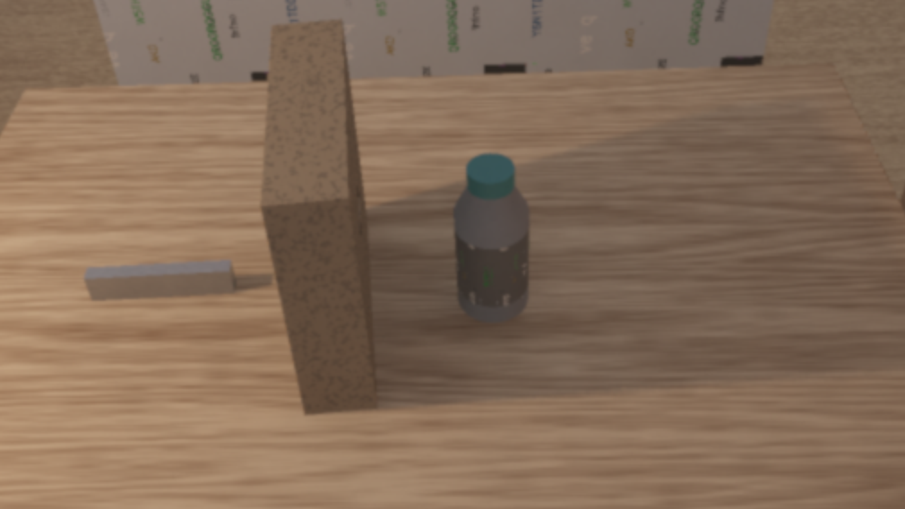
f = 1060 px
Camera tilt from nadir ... 46°
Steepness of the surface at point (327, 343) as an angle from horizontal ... 90°
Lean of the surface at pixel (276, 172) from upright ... 90°
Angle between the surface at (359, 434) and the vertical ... 90°
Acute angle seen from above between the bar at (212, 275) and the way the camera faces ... 90°
